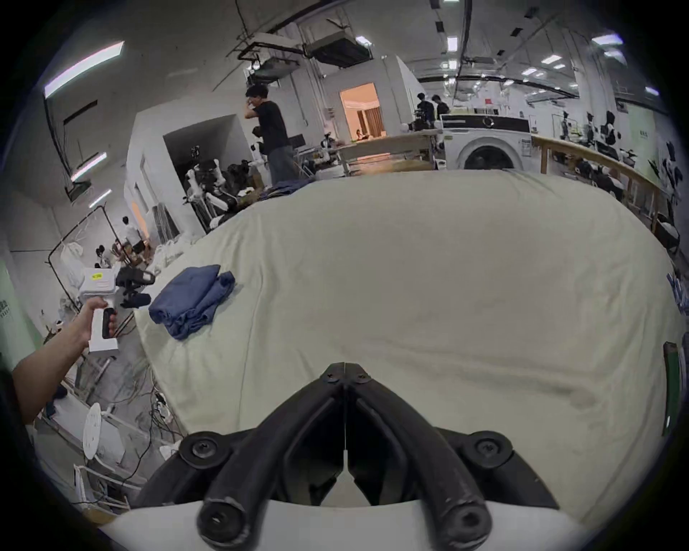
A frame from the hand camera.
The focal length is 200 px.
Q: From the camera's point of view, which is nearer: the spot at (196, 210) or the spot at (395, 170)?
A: The spot at (395, 170).
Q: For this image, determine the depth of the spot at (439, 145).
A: 41.8 in.
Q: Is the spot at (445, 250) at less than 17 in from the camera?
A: Yes.
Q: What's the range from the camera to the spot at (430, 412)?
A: 5.6 in.
